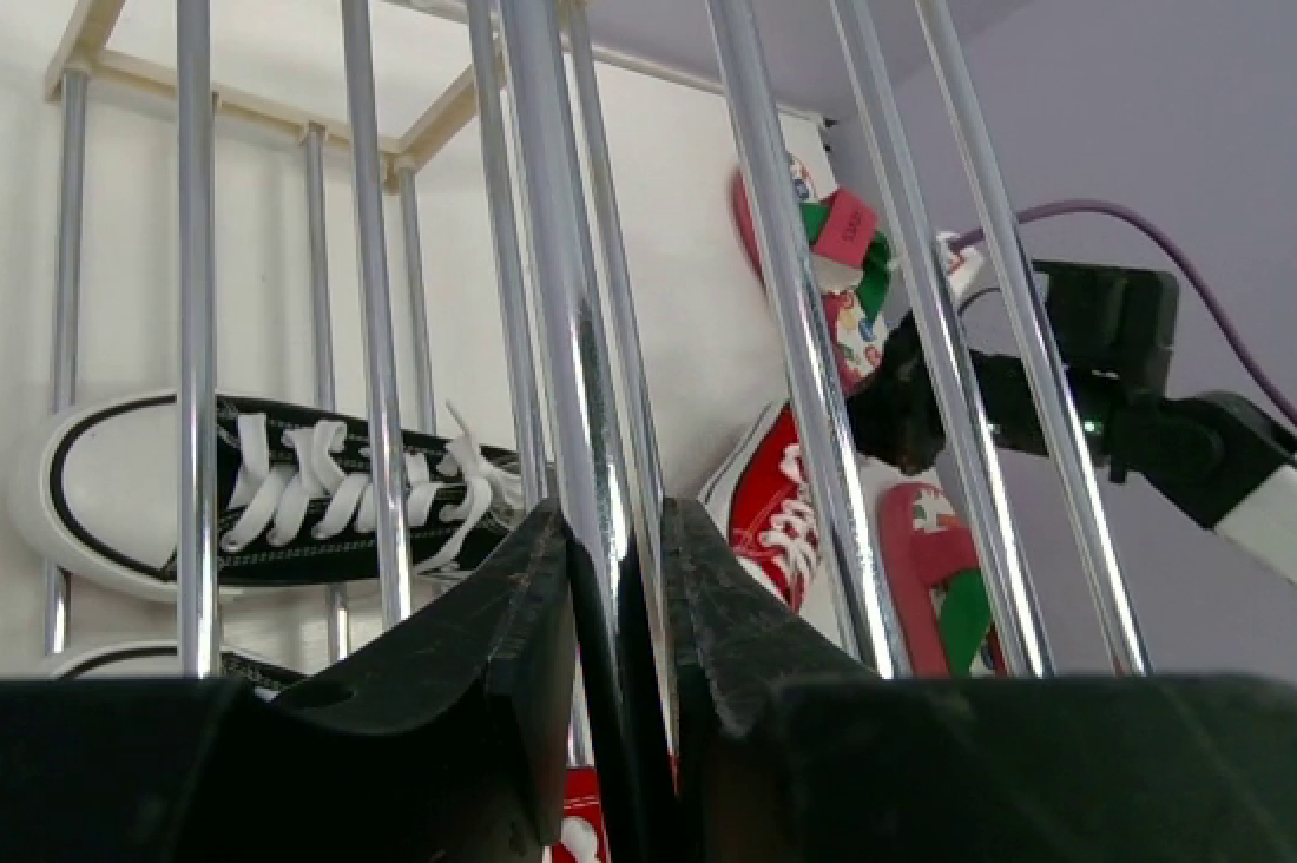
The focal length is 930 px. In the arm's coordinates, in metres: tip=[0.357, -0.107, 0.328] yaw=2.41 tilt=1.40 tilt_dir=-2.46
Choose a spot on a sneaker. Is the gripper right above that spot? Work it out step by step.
Sneaker: pixel (95, 477)
Where the gripper would land: (101, 714)
Error right in the image ≈ -0.034 m
Error up in the image ≈ 0.074 m
Image right, in the arm's axes = (cos(yaw), sin(yaw)) = (cos(2.41), sin(2.41)) = (-0.744, 0.668)
Image up, in the arm's axes = (-sin(yaw), cos(yaw)) = (-0.668, -0.744)
Move = error right * image right + error up * image up = -0.034 * (-0.744, 0.668) + 0.074 * (-0.668, -0.744) = (-0.024, -0.078) m
New position = tip + move = (0.357, -0.107) + (-0.024, -0.078) = (0.333, -0.185) m
Length of the move = sqrt((-0.024)^2 + (-0.078)^2) = 0.082 m
Lined up (within 0.02 m)? 0.082 >= 0.02, so no
